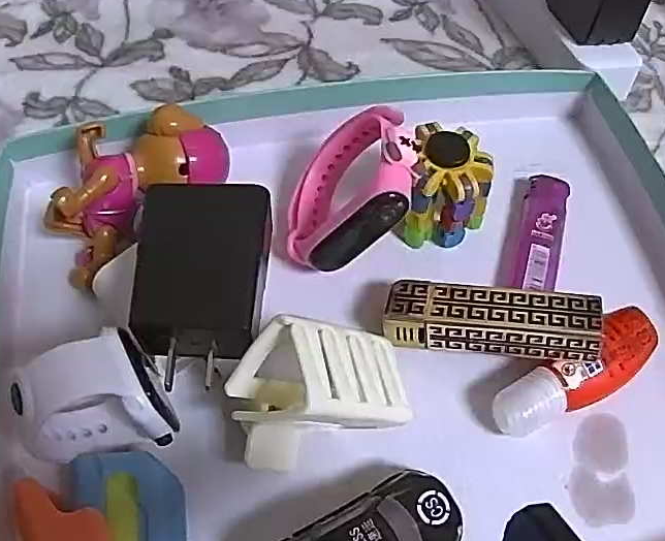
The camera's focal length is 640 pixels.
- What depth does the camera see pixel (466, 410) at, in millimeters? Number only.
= 227
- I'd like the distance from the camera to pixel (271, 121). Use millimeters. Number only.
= 283
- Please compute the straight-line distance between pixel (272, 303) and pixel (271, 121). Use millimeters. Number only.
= 88
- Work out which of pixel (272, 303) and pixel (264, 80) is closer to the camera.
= pixel (272, 303)
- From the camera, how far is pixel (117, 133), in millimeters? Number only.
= 267
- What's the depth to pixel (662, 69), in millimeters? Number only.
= 356
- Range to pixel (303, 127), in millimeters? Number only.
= 290
